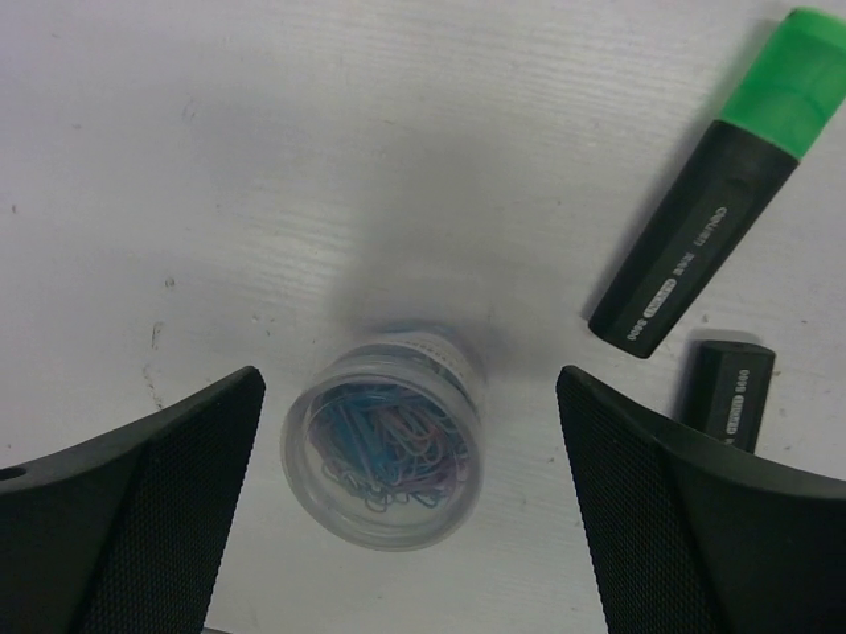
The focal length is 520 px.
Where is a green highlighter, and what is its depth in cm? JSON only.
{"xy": [791, 91], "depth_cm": 13.8}
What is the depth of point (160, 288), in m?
0.19
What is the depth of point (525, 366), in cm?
18.7
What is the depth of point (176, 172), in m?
0.18
